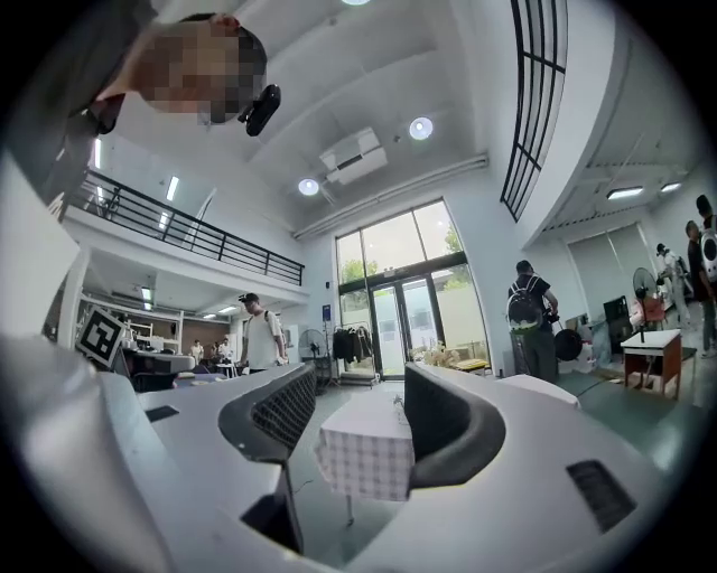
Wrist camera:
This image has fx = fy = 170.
[request] Looking at this photo, is the spot at x=456, y=345 or the spot at x=279, y=214 farther from where the picture was taken? Use a full sentence.
[reply] Out of the spot at x=456, y=345 and the spot at x=279, y=214, the one further from the camera is the spot at x=279, y=214.
[request] Looking at this photo, is the spot at x=502, y=181 or the spot at x=338, y=412 farther from where the picture was taken? Use a full sentence.
[reply] Out of the spot at x=502, y=181 and the spot at x=338, y=412, the one further from the camera is the spot at x=502, y=181.
[request] Looking at this photo, is the spot at x=374, y=185 or the spot at x=463, y=343 farther from where the picture was taken? Use a full sentence.
[reply] Out of the spot at x=374, y=185 and the spot at x=463, y=343, the one further from the camera is the spot at x=374, y=185.
[request] Measure the straight-line distance from the spot at x=502, y=181 to the spot at x=279, y=214. Round it. Use a full sentence.
[reply] In the real scene, the spot at x=502, y=181 and the spot at x=279, y=214 are separated by 19 ft, point to point.
